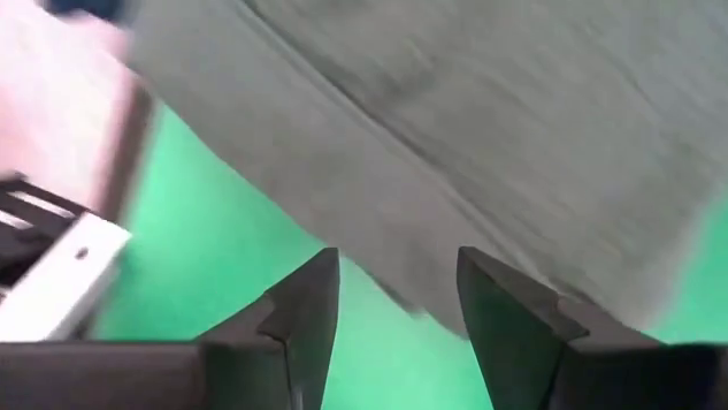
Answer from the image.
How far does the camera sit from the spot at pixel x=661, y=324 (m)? ~0.20 metres
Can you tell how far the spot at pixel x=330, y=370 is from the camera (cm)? ~21 centimetres
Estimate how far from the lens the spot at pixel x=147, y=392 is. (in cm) ~3 centimetres
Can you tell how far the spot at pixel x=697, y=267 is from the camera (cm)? ~19 centimetres
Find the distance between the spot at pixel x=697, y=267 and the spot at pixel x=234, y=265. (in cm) ~24 centimetres
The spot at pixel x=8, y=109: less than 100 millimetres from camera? nope
